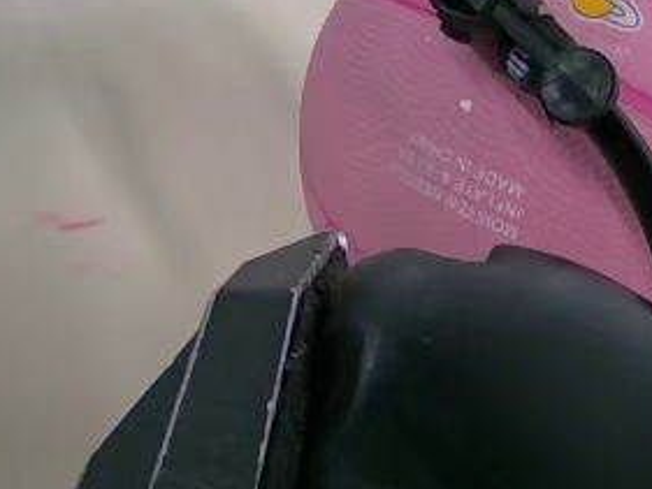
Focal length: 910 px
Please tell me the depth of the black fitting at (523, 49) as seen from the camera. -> 18 cm
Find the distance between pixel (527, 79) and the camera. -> 18 cm
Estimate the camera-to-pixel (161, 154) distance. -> 36 cm
